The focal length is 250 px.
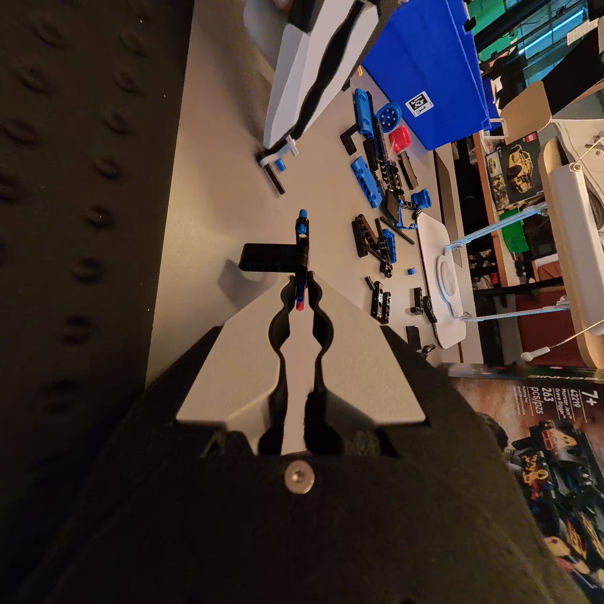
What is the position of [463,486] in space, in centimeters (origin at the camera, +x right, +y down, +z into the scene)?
(3.3, 3.7, 5.2)

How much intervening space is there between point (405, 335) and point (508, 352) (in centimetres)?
122.9

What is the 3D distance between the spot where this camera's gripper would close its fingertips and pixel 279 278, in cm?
3.5

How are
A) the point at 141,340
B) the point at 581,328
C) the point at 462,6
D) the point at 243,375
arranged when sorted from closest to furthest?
the point at 243,375 < the point at 141,340 < the point at 581,328 < the point at 462,6

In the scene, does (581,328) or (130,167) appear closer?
(130,167)

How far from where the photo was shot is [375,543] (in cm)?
4.1

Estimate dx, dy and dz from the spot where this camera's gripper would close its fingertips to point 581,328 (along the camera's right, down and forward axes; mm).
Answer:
(321, 45, 139)

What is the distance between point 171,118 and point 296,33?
8.1 cm

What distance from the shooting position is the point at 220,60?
175 millimetres

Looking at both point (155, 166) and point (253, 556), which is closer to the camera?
point (253, 556)

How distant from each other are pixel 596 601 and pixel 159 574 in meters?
0.416

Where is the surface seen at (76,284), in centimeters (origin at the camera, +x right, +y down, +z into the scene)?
(-7.9, -0.6, 8.9)

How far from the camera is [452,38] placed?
0.310 meters

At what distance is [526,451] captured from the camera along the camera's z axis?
0.266 m

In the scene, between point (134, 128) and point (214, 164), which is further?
point (214, 164)

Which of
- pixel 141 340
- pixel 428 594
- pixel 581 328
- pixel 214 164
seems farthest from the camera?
pixel 581 328

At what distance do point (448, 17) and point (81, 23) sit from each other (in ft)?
1.249

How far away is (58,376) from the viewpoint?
0.270ft

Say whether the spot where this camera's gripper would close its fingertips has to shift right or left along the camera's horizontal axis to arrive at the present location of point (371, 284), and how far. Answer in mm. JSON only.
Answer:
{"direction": "right", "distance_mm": 73}

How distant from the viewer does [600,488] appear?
230 mm

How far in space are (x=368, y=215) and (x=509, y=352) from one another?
1309 mm

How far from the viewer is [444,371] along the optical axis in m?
0.344

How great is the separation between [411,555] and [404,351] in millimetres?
53

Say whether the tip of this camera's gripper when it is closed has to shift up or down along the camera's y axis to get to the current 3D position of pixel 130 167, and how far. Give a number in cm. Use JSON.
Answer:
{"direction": "up", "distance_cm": 4.2}

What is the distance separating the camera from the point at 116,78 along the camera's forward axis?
10.9 cm

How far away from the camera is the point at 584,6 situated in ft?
12.078

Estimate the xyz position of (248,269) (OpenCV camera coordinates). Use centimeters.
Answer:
(-3.1, -1.9, 14.5)
